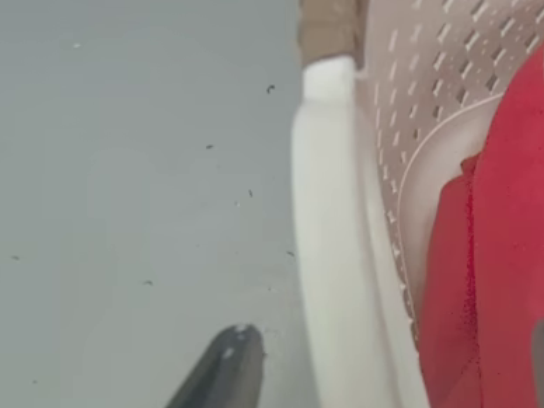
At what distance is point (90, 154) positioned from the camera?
30.7 cm

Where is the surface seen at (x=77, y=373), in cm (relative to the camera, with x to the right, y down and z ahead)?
(-7.6, 6.9, 28.9)

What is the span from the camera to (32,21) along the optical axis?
0.323 m

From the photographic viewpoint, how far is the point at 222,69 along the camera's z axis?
304 mm

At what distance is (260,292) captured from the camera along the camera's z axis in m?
0.281

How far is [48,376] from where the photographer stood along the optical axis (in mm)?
290

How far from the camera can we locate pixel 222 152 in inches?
11.69

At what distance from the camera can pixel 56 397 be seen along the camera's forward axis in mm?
288

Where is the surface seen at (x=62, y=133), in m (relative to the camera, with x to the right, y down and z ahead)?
(-0.084, -0.027, 0.311)

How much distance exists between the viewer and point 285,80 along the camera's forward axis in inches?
11.74

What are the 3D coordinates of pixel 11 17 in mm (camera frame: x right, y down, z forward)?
(-106, -76, 325)

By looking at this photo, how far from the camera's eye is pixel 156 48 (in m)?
0.311
